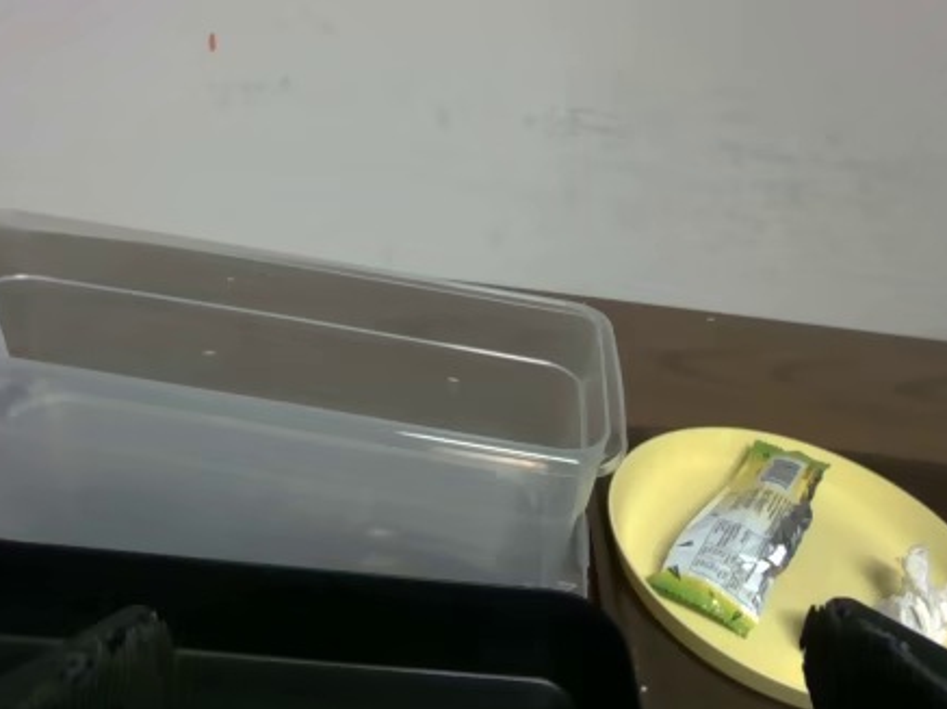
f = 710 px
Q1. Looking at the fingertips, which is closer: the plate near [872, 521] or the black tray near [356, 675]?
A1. black tray

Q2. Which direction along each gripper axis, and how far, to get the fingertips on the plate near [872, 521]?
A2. right by 20.8 cm, then down by 15.6 cm, then forward by 23.7 cm

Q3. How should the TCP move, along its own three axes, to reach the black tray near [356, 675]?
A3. left by 4.9 cm, then down by 14.3 cm, then forward by 12.2 cm

